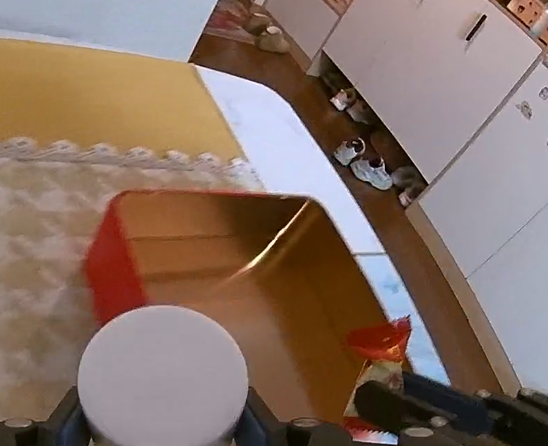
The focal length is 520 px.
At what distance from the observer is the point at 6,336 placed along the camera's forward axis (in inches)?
10.61

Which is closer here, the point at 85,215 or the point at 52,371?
the point at 52,371

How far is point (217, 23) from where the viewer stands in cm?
267.8

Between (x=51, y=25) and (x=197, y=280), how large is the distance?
1.04m

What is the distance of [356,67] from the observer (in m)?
2.50

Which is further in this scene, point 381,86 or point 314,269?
point 381,86

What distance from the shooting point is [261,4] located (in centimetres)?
302.0

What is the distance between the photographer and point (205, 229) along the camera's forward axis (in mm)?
384

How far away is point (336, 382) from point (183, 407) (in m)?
0.28

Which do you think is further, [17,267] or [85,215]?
[85,215]

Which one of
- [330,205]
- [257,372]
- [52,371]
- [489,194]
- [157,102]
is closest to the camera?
[52,371]

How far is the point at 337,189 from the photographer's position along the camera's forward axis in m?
0.58

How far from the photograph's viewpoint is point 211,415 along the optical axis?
0.12 m

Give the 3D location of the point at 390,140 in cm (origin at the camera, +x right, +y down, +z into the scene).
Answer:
(56.9, -40.1, 244.2)

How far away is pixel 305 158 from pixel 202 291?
257mm

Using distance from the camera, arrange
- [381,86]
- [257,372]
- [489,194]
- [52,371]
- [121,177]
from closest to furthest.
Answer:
[52,371], [257,372], [121,177], [489,194], [381,86]

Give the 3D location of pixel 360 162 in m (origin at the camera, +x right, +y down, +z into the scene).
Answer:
(0.385, -0.267, 2.250)

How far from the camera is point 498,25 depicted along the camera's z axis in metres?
1.88

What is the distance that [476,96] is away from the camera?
77.98 inches

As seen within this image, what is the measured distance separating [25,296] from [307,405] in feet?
0.69

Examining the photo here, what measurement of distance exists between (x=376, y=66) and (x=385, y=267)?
206.2 centimetres

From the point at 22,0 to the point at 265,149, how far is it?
34.59 inches

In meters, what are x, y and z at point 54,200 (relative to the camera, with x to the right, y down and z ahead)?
(-0.160, -0.018, 0.356)
